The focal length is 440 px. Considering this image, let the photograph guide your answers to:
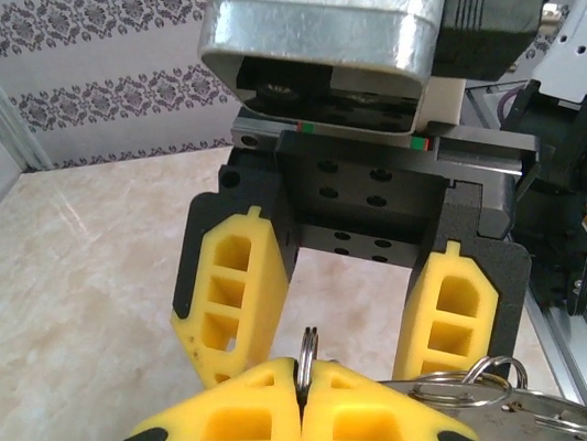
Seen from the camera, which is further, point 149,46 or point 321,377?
point 149,46

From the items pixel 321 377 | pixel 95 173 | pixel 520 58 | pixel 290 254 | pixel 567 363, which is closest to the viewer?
pixel 321 377

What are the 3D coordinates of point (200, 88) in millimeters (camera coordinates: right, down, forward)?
(-150, -213, 704)

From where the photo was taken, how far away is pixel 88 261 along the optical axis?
1.778 ft

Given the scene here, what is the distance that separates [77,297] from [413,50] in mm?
520

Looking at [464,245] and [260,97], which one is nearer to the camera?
[260,97]

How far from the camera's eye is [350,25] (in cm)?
7.2

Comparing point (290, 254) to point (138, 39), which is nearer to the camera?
point (290, 254)

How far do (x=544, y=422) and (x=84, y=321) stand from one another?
47.0 centimetres

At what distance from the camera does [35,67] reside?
2.293 ft

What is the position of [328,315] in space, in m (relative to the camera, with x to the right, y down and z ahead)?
(0.034, 0.092, 0.416)

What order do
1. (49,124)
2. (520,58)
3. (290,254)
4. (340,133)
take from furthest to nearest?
(49,124) → (520,58) → (290,254) → (340,133)

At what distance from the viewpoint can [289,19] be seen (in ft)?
0.243

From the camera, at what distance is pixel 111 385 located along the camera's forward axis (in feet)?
1.323

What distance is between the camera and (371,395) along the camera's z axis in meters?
0.074

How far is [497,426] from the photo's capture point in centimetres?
10.4

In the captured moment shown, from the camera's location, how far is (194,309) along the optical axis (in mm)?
127

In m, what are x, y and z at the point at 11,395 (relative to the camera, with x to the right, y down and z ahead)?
(-0.273, 0.169, 0.416)

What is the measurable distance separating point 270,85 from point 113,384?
0.399 m

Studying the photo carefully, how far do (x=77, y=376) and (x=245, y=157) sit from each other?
0.370 m

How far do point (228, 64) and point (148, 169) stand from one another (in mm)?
637

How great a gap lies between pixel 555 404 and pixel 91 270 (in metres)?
0.527

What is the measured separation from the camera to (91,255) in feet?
1.806
